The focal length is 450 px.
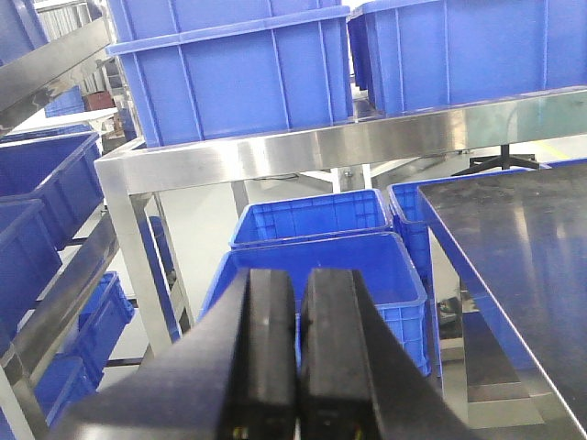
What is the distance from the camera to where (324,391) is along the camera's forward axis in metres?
0.07

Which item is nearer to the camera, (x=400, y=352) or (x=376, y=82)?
(x=400, y=352)

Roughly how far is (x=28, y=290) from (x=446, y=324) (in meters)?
0.80

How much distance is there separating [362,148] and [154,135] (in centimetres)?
31.2

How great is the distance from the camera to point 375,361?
0.264 feet

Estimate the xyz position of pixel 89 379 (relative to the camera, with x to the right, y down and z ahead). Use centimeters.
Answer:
(-48.2, 45.0, 113.3)

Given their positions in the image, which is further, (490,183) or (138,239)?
(138,239)

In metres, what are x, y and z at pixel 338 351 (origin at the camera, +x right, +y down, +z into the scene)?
(0.010, 0.028, 0.083)

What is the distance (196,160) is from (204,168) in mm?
15

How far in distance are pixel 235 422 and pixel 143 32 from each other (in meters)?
0.65

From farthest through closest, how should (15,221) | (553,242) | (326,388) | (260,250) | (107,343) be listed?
(107,343)
(260,250)
(15,221)
(553,242)
(326,388)

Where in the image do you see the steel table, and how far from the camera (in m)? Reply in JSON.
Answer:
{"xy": [523, 238], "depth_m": 0.458}

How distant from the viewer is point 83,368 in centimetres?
110.2

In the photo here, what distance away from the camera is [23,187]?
134.8cm

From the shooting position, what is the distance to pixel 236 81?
2.141 feet

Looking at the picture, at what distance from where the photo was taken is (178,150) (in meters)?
0.64

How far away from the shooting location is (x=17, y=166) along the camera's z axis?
4.394ft

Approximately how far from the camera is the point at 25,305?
905mm
